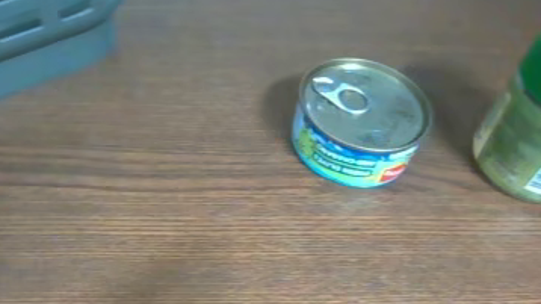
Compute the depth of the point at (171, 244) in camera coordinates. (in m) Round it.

~0.24m

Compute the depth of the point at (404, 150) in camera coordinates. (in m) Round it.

~0.27m

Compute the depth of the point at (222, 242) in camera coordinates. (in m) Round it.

~0.25m

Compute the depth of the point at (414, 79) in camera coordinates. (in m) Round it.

~0.35m

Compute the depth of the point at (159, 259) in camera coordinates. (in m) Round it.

~0.23m

